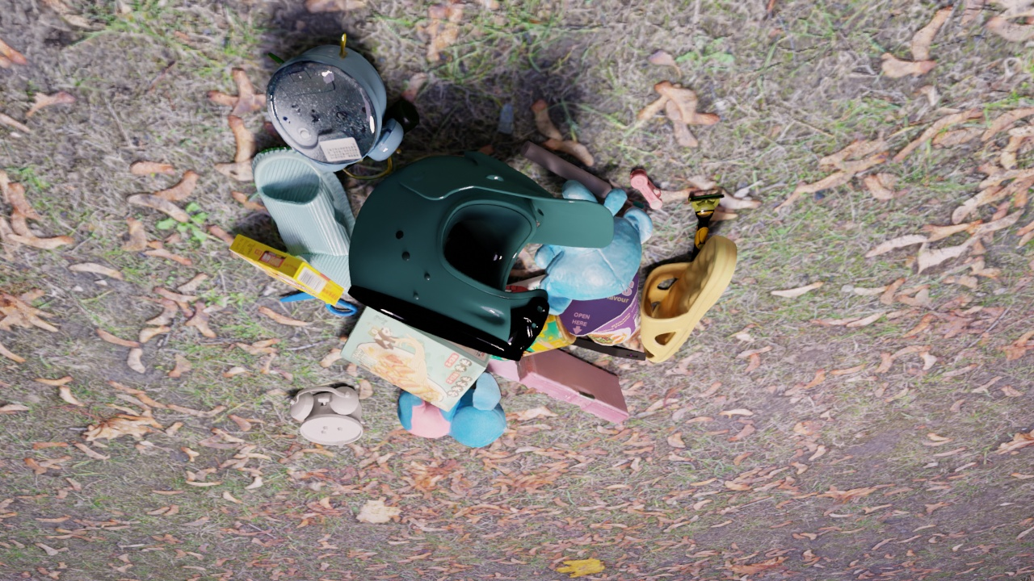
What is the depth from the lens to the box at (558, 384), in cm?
122.7
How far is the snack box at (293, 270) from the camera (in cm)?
92.6
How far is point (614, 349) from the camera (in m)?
1.119
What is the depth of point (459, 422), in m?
1.213
